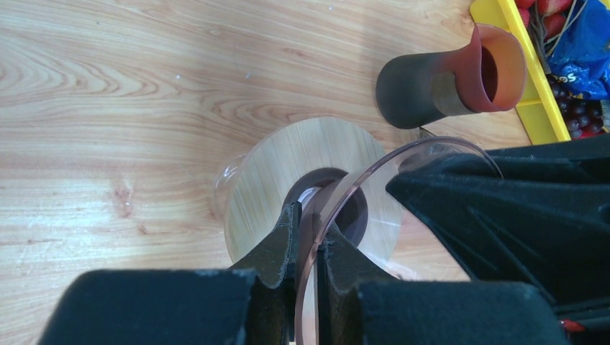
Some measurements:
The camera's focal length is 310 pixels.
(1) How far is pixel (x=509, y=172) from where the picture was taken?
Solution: 133 millimetres
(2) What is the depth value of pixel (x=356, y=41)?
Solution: 360 millimetres
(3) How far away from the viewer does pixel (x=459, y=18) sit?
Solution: 436 millimetres
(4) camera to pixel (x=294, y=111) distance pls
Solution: 330 millimetres
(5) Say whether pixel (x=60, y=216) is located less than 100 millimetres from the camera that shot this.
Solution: no
